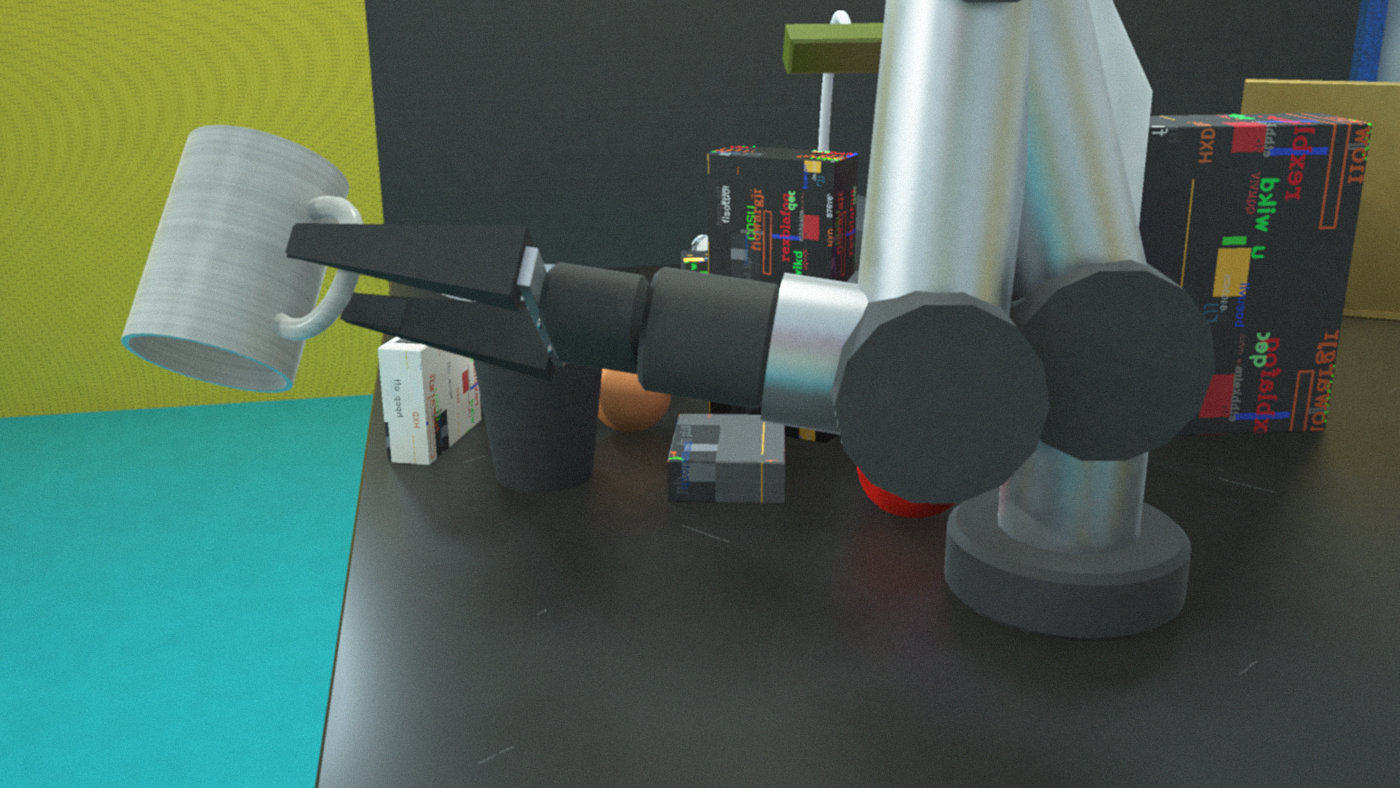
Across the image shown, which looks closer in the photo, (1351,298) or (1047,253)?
(1047,253)

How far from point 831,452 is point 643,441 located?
12.6 cm

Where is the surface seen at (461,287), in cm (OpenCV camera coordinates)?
(-10.1, -4.5, 54.9)

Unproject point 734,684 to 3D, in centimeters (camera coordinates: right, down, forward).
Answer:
(1.5, 12.9, 57.2)

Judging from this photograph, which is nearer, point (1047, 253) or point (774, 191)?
point (1047, 253)

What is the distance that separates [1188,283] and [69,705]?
6.123ft

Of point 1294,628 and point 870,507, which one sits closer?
point 1294,628

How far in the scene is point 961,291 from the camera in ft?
1.80

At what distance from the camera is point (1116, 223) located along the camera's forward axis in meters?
0.57

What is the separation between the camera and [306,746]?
1923 millimetres

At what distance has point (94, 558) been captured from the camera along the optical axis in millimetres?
2543

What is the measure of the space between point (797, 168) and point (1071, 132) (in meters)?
0.28

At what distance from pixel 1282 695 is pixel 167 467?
2864 mm

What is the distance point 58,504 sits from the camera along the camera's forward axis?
2801mm

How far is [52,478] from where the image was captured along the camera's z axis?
294.4 cm

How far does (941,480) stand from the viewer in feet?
1.81

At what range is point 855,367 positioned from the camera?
1.759ft
